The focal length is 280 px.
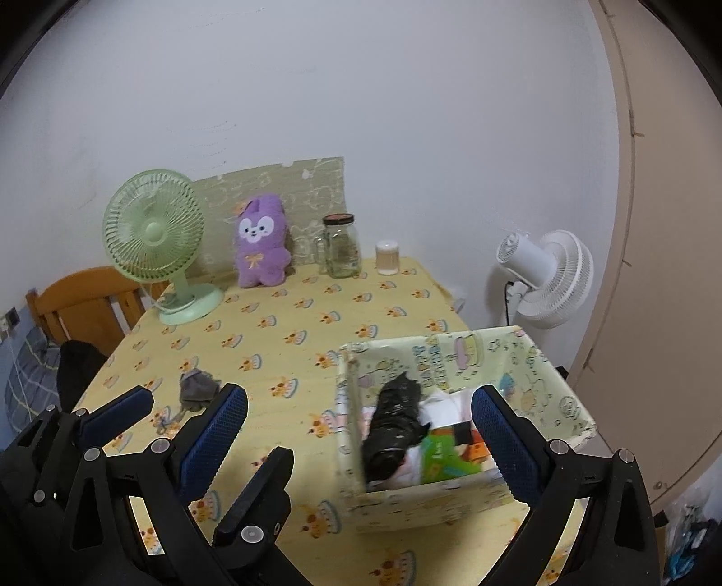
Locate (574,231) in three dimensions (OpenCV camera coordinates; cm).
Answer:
(78.2, -28.2, 76.0)

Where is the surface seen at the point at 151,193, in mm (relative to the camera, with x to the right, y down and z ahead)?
(-362, -203, 354)

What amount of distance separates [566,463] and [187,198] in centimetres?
56.7

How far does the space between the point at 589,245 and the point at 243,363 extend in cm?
119.5

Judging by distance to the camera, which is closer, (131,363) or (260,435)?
(260,435)

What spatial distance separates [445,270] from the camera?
792 mm

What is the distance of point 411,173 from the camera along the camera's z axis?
25.45 inches

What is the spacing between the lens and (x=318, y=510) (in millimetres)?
203

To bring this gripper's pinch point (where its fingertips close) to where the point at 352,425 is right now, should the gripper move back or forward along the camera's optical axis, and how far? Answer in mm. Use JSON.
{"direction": "forward", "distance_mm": 66}

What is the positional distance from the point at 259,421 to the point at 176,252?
35.5 centimetres

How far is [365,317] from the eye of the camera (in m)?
0.489

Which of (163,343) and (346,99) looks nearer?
(163,343)

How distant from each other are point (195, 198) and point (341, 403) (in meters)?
0.455

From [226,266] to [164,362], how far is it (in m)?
0.382

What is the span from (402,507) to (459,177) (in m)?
0.750

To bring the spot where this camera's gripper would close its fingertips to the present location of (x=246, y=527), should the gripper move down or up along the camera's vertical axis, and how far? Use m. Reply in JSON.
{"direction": "down", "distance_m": 0.029}

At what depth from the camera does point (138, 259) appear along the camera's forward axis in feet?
1.249

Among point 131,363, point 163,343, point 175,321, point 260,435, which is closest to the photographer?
point 260,435

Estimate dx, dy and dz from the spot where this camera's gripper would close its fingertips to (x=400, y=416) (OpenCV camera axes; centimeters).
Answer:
(3.3, 5.3, 8.9)

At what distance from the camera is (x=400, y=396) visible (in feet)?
0.784

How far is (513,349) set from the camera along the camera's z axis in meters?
0.265

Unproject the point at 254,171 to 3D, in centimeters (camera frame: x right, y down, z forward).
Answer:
(-26.1, -34.4, 59.9)

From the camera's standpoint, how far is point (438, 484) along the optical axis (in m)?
0.134

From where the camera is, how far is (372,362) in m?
0.266

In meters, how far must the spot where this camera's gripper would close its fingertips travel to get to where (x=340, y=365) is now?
0.107

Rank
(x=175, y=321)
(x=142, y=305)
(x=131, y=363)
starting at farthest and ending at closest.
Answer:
(x=142, y=305)
(x=175, y=321)
(x=131, y=363)

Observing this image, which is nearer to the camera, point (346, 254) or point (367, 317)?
point (367, 317)
